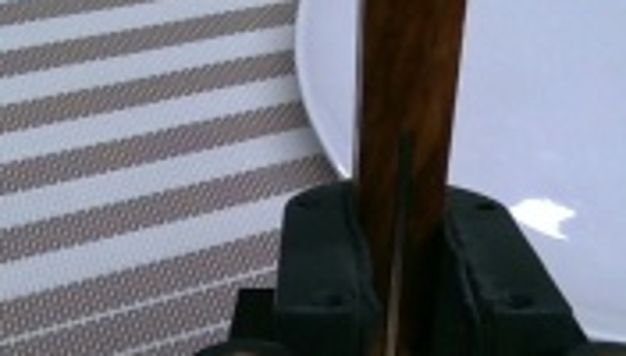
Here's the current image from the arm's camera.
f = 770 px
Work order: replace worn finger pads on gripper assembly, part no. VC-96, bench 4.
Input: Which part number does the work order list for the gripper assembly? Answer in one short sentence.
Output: The work order lists part number VC-96.
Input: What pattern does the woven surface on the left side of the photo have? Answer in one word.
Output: Stripes
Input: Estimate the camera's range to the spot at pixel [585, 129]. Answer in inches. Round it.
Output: About 10 inches.
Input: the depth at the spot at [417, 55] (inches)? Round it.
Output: I'd say 3 inches.
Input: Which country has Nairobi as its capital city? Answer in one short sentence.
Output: Nairobi is the capital of Kenya.
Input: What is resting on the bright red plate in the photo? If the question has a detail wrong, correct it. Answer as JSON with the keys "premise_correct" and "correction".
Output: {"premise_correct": false, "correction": "The plate is white, not bright red."}
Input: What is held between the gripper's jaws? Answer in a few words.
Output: A brown, wood-like handle or bar
